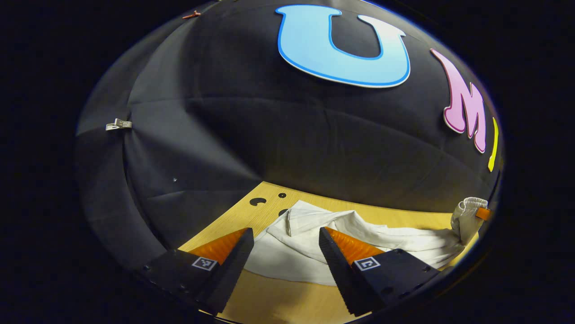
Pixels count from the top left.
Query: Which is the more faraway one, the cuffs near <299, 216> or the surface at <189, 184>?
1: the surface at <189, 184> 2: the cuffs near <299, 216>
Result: 1
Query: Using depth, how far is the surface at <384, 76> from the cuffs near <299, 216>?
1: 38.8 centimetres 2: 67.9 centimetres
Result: 1
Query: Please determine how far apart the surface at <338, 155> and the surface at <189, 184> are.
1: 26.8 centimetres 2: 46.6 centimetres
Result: 2
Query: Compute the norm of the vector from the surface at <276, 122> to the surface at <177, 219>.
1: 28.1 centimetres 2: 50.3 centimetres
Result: 2
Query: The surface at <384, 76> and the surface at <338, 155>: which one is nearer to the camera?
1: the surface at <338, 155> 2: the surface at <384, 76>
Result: 2
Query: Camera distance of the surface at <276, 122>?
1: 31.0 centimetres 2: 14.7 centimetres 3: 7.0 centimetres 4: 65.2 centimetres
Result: 1
